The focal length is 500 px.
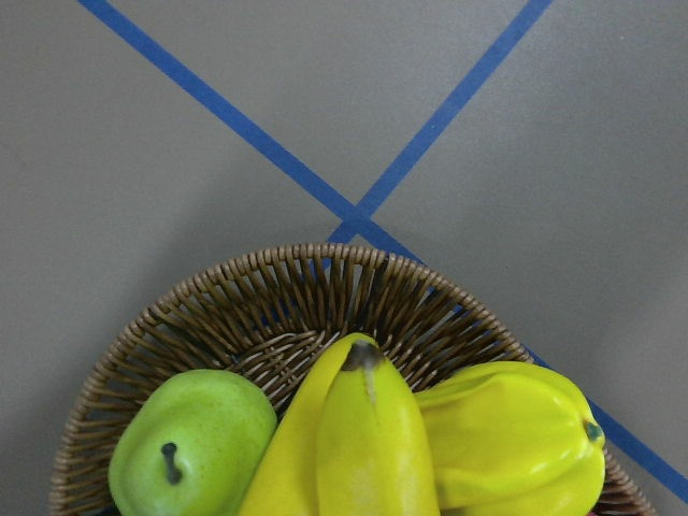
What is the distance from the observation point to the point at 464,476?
0.576ft

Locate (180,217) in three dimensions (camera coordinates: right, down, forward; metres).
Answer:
(-0.088, -0.021, 0.266)

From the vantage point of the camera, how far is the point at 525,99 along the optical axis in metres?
0.268

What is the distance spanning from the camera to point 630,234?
0.870 feet

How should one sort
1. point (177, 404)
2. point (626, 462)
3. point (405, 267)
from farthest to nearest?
point (626, 462)
point (405, 267)
point (177, 404)

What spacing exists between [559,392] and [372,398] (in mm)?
74

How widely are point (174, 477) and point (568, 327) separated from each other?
204 mm

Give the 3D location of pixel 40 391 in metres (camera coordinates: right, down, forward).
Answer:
(-0.161, 0.072, 0.262)

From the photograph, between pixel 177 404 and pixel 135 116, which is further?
pixel 135 116

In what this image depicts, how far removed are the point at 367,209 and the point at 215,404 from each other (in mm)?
125

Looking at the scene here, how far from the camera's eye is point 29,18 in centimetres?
27.0

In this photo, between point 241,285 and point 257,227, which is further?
point 257,227

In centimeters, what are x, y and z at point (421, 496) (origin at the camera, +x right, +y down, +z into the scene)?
(2.5, 7.6, 15.7)

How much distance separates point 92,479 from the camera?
22.8 cm

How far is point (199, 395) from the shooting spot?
207 millimetres

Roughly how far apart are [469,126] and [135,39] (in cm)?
18.7

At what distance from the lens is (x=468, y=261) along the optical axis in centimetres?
26.5

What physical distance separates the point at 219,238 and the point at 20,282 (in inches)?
4.29

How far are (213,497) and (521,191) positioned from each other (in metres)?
0.207

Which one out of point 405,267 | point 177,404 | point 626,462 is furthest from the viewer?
point 626,462

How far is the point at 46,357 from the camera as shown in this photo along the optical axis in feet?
0.863

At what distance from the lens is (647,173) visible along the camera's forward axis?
266 mm

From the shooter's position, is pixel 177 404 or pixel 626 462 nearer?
pixel 177 404
